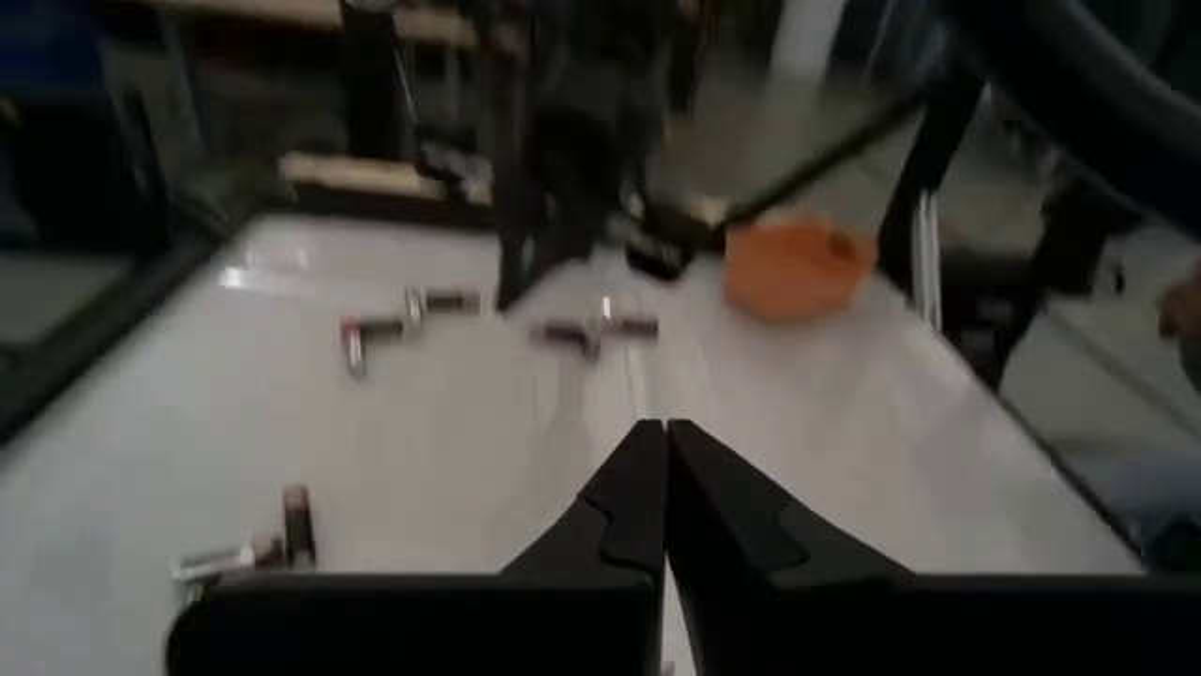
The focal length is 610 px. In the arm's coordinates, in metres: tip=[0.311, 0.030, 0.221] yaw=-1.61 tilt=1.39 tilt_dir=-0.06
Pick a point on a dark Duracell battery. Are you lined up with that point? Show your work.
Dark Duracell battery: pixel (297, 515)
Going straight down, the gripper lands: below the picture
Offset right in the picture: about -0.155 m
Offset up in the picture: about 0.153 m
Picture right, in the arm's axes = (cos(yaw), sin(yaw)) = (cos(-1.61), sin(-1.61)) = (-0.039, -0.999)
Picture up, in the arm's axes = (-sin(yaw), cos(yaw)) = (0.999, -0.039)
Move = offset right * picture right + offset up * picture up = -0.155 * (-0.039, -0.999) + 0.153 * (0.999, -0.039) = (0.159, 0.149) m
Target = tip + move = (0.311, 0.030) + (0.159, 0.149) = (0.470, 0.179) m
Length of the move = sqrt(0.159^2 + 0.149^2) = 0.218 m
Lined up (within 0.02 m)? 0.218 >= 0.02, so no
